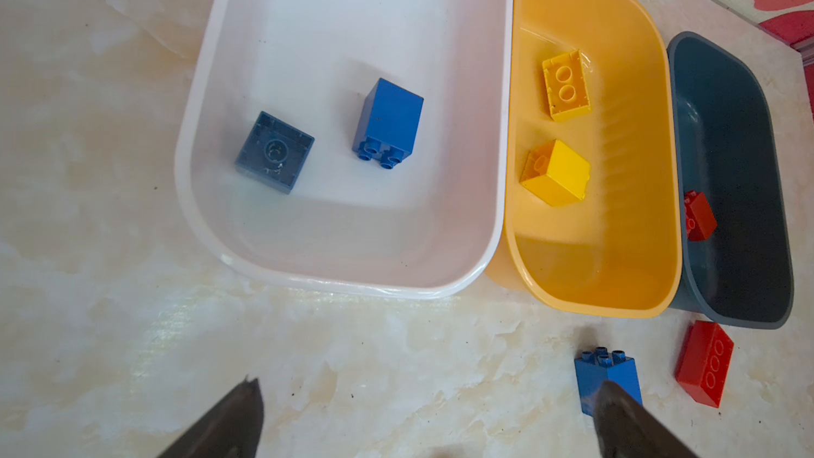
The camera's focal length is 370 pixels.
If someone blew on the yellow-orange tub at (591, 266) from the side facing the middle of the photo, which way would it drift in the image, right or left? right
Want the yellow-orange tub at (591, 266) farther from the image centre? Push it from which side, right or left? left
